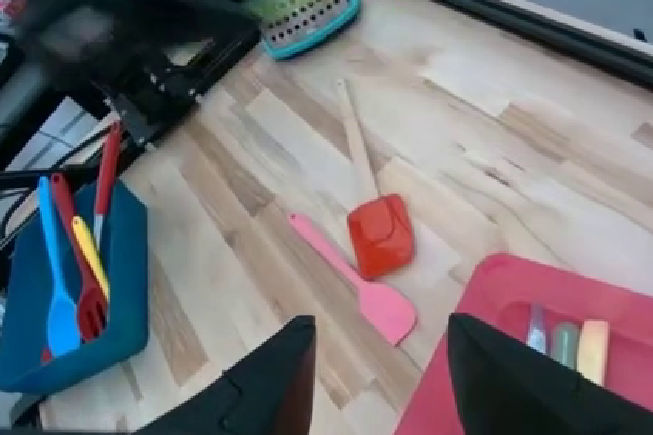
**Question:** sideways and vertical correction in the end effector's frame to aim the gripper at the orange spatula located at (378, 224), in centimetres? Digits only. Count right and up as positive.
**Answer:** (3.1, -10.1)

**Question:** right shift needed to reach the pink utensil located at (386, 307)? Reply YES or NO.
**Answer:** YES.

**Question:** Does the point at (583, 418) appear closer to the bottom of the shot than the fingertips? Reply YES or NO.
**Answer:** YES.

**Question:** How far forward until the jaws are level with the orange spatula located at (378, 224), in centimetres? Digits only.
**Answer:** 38.7

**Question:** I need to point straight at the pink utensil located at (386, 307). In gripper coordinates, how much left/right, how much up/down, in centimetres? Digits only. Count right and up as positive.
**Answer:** (3.5, -16.1)

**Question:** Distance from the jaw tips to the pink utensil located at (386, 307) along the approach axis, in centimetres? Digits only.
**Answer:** 32.2

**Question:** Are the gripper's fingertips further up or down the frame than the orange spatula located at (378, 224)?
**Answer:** Down.

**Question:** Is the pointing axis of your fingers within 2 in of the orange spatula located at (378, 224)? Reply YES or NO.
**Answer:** NO.

